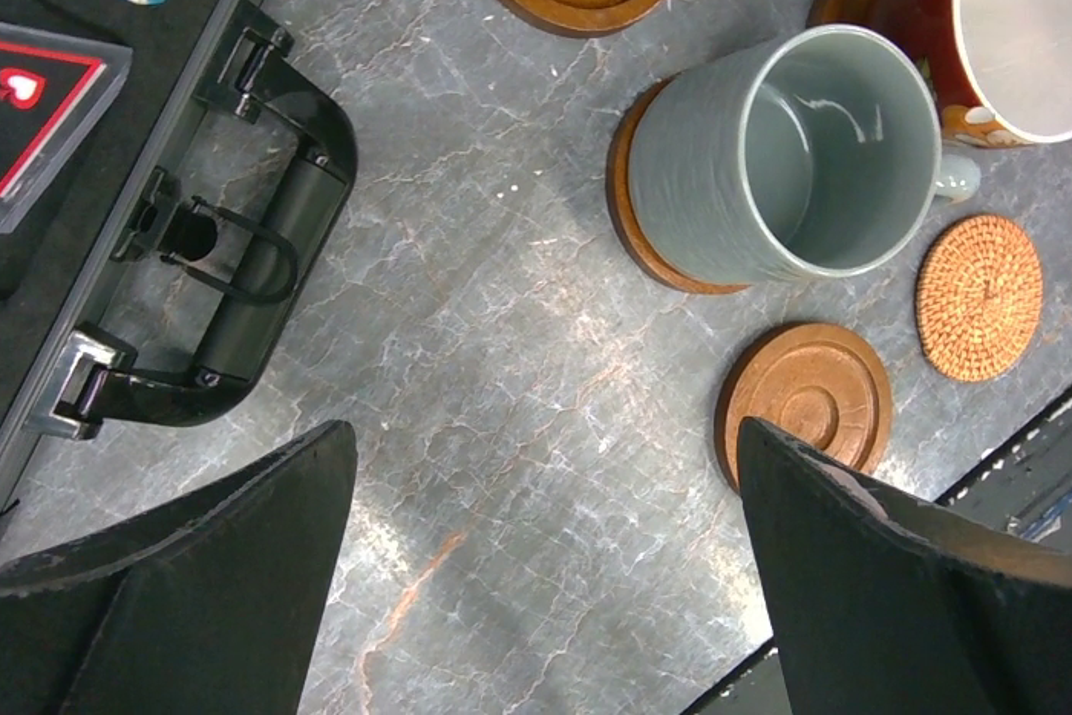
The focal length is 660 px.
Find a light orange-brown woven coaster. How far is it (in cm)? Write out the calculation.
Pixel: (980, 274)
Edge pixels: (979, 216), (979, 380)
Size in pixels = 380 - 216 = 164 px
Actual size ≈ 9.8 cm
Depth = focal length * actual size / size in pixels = 660 * 9.8 / 164 = 39.4 cm
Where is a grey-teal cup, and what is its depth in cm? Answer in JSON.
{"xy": [790, 164], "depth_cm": 32.6}
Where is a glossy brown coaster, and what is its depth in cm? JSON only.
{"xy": [835, 9], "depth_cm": 33.0}
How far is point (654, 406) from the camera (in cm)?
33.8
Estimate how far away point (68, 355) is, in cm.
21.2
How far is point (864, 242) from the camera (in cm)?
26.9
